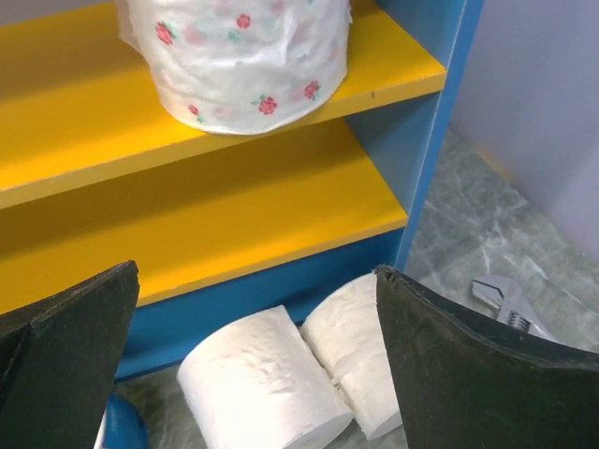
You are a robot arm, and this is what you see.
If we want the wrapped flowered roll at 235,56 and the wrench at 506,304 less likely to touch, which way should the wrench at 506,304 be nudged sideways in the picture, right or left?
Right.

Stretching a string straight from the camera to each, which of the wrapped flowered roll at 235,56 or the wrench at 506,304 needs less string?
The wrapped flowered roll.

If the camera focused exactly on the wrapped flowered roll at 235,56, would the wrench at 506,304 be blurred because it lies in front of the focus or behind the focus?
Behind the focus.

Reading the scene right to left like a line of text, which comes first, the wrench at 506,304 or the wrapped flowered roll at 235,56?
The wrench.

